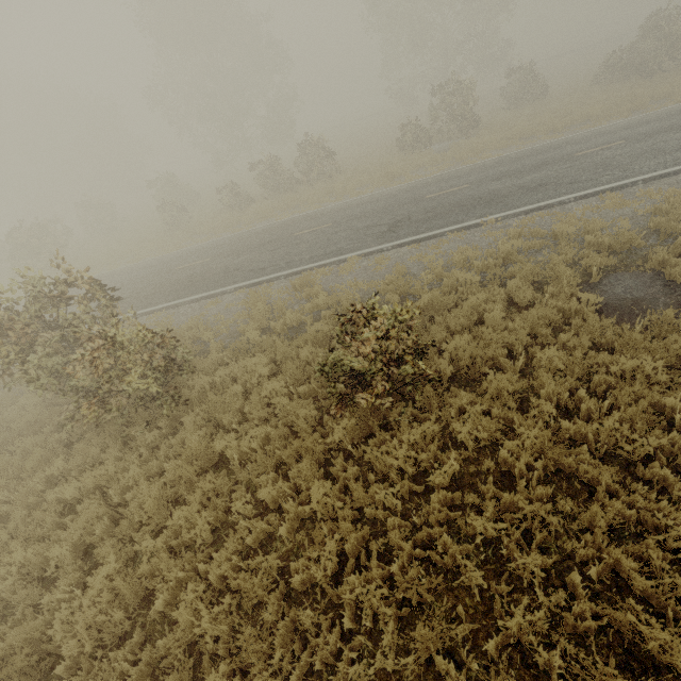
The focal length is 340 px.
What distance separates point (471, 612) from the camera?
379cm

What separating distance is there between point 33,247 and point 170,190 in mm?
11120

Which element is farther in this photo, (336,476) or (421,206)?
(421,206)

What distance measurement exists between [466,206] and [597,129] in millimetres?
9344

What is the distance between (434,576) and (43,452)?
326 inches

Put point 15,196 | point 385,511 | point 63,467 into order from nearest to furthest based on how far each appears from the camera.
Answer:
point 385,511 < point 63,467 < point 15,196

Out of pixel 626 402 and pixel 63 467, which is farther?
pixel 63 467

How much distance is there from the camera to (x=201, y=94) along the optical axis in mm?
34812

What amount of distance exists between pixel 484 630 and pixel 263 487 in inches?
135

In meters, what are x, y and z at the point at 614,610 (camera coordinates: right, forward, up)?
(2.82, 3.50, -2.77)

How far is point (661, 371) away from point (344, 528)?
16.3ft

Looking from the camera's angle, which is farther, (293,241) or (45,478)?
(293,241)

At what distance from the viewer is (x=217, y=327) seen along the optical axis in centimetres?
1038

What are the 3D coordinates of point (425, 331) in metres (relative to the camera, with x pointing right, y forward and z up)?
(1.95, 7.84, 0.21)

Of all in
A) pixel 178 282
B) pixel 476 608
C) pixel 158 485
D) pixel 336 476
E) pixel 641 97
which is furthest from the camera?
pixel 641 97

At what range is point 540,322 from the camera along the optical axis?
6.89 metres

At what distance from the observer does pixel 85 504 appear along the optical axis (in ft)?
20.0

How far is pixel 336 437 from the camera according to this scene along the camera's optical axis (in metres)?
5.45

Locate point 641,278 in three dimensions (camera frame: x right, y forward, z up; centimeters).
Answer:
(657, 744, 136)

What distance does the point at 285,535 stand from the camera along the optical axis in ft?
15.7

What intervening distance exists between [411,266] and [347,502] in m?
7.42
